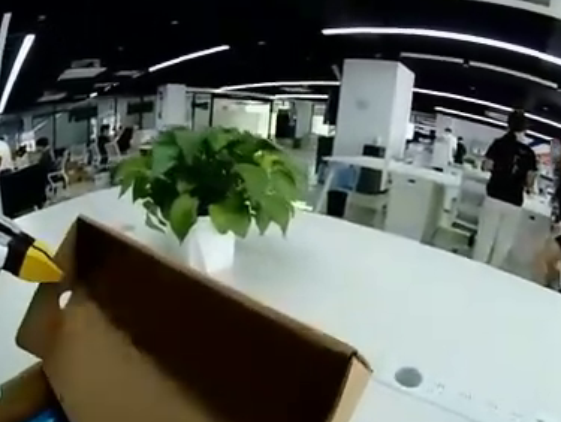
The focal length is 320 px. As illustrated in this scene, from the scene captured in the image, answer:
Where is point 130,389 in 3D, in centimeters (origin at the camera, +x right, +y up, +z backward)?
(-10.7, -11.4, -17.3)

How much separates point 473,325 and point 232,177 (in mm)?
519

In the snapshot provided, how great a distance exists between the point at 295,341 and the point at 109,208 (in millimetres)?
1241

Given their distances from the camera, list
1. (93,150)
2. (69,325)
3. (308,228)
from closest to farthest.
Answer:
(69,325), (308,228), (93,150)

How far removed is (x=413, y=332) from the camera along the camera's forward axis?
456 mm

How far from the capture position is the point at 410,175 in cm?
286.1

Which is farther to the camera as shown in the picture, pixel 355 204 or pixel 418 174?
pixel 355 204

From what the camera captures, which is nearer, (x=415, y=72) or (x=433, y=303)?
(x=433, y=303)

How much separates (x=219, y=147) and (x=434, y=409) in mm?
514

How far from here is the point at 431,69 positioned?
16.940 feet

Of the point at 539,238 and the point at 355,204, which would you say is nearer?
the point at 539,238

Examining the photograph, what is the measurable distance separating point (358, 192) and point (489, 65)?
10.357 ft

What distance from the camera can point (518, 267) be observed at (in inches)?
88.40

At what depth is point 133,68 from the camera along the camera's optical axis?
530.7 centimetres

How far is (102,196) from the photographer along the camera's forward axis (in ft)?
4.538

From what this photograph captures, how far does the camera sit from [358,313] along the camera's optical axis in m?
0.512

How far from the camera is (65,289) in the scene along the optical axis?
0.263 m

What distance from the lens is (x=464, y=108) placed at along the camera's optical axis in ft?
18.286

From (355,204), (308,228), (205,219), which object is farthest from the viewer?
(355,204)

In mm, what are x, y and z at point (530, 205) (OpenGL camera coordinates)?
(2294, 197, -2301)

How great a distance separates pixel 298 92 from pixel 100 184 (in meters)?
3.972

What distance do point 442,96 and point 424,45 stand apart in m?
1.886

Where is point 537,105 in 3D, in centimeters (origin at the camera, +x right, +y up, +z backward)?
(479.1, 245.8, -445.2)
